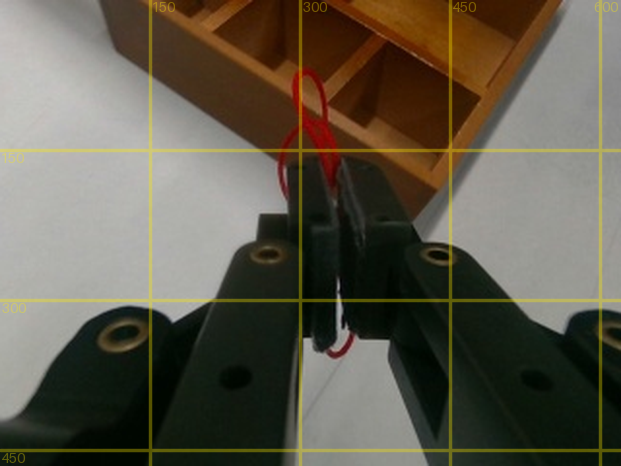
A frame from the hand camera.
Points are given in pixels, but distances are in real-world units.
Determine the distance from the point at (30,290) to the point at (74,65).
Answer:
133 millimeters
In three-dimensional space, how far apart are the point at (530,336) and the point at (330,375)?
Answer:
134 millimeters
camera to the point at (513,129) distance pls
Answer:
266 millimeters
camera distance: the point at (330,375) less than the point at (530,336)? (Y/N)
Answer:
N
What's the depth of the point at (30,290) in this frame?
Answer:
179 millimeters
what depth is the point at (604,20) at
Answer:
329 millimeters
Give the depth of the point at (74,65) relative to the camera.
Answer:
234 millimeters
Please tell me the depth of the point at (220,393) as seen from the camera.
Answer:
51 millimeters
